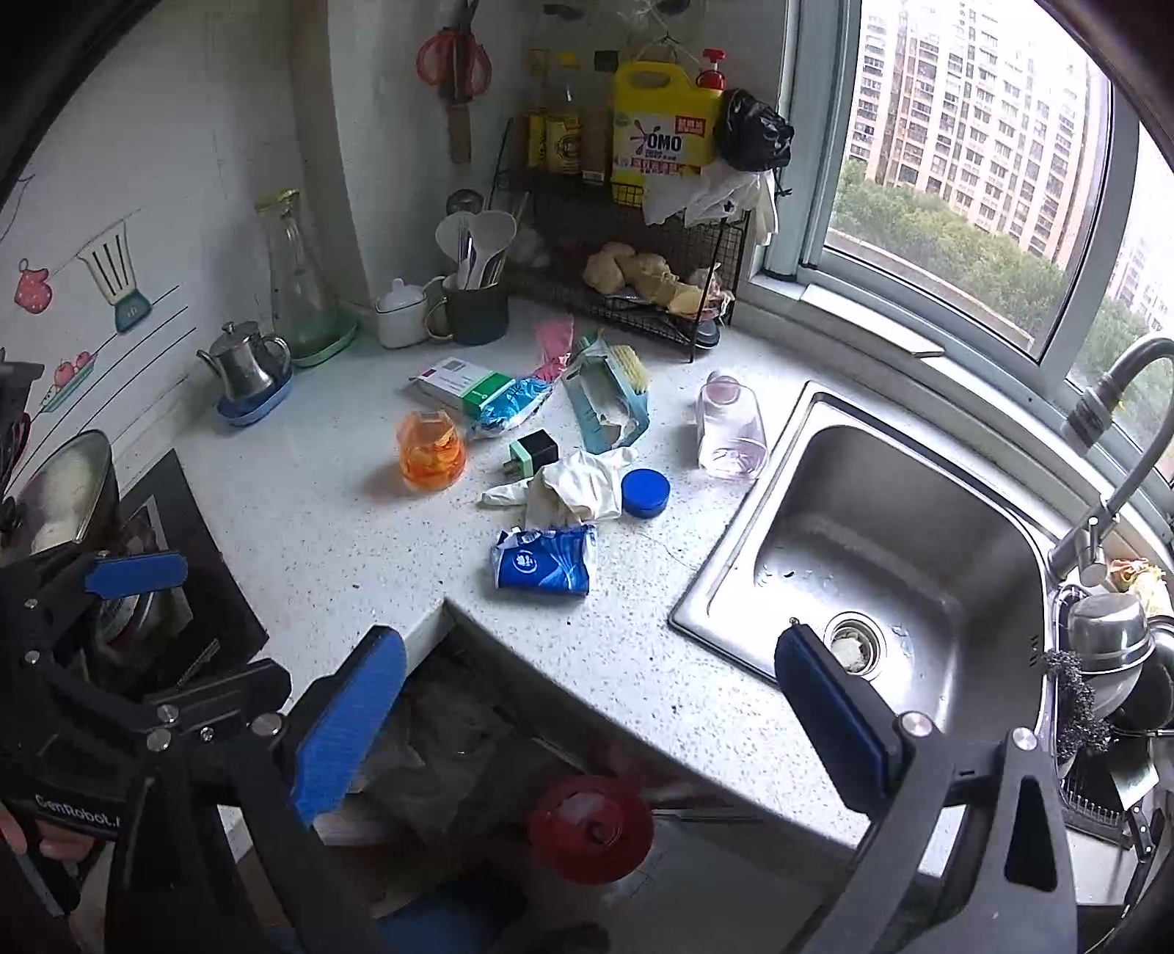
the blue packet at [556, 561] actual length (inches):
3.1
